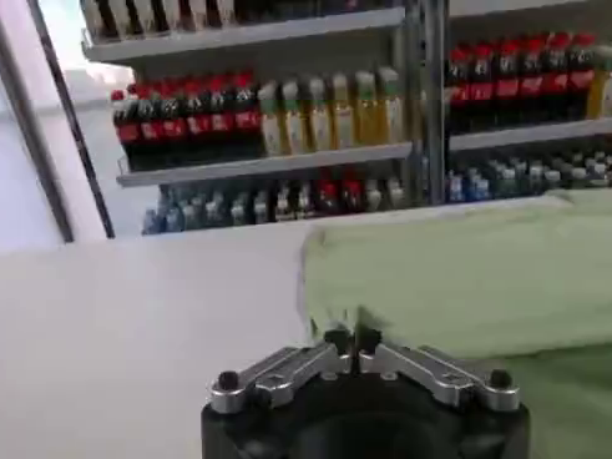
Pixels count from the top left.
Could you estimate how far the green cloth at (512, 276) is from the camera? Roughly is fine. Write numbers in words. thirty-seven centimetres
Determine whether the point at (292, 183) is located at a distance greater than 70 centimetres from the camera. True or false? true
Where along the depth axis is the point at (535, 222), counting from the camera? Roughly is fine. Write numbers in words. forty-four centimetres
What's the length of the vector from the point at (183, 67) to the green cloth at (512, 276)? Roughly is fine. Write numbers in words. one hundred thirty-seven centimetres
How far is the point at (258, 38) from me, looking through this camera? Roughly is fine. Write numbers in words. one hundred thirteen centimetres
